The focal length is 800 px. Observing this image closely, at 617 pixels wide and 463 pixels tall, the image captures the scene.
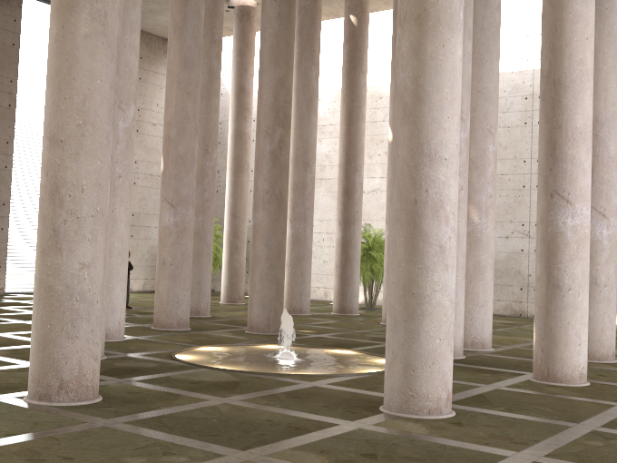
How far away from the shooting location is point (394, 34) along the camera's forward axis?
2200 cm

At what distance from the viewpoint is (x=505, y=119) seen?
2721 centimetres

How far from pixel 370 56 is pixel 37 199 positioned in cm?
1335

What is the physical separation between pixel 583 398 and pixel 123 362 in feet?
22.2

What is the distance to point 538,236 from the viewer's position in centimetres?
1256

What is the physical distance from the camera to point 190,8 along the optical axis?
18.0m

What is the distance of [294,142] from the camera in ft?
78.6

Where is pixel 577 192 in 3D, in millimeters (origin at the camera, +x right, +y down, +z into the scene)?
(4076, -587, 12257)

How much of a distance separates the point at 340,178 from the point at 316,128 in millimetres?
1782

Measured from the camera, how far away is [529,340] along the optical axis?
62.0 ft

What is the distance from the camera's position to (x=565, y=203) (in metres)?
12.2

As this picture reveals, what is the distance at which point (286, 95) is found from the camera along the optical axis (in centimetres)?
1800

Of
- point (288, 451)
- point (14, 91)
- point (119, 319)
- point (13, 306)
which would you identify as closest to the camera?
point (288, 451)

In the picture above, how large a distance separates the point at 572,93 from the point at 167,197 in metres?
9.19

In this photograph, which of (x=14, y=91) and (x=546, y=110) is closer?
(x=546, y=110)

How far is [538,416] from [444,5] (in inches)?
195

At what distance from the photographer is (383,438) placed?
8075 millimetres

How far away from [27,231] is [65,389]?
20585 millimetres

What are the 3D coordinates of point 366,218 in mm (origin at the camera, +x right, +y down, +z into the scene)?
(2155, -497, 30185)

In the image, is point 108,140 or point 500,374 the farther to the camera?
point 500,374

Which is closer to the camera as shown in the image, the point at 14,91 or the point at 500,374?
the point at 500,374

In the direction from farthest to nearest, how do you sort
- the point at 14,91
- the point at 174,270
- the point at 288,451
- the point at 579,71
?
1. the point at 14,91
2. the point at 174,270
3. the point at 579,71
4. the point at 288,451

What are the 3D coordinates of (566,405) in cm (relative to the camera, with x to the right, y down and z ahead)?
(332, 223, 1047)
